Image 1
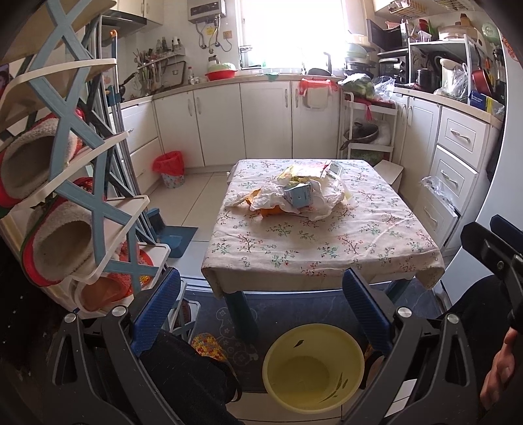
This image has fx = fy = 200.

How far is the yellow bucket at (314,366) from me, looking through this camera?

0.483 m

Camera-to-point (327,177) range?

0.449 m

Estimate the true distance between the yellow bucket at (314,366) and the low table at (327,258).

0.429 m

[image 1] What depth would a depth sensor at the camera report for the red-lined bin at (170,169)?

1.432 m

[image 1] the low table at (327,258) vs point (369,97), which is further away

Point (369,97)

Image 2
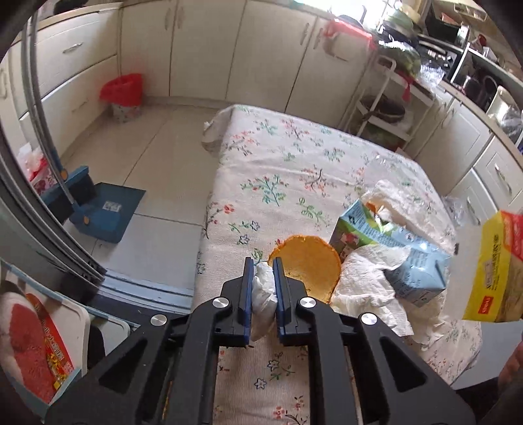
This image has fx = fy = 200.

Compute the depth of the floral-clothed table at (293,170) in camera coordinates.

0.256 m

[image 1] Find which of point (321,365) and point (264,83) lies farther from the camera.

Point (264,83)

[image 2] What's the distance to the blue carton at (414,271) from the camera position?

0.128 m

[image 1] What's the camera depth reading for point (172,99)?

1.309 m

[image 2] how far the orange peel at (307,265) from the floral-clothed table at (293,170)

0.138 m

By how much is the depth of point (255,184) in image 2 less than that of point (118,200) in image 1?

0.209 m

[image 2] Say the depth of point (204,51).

0.811 m

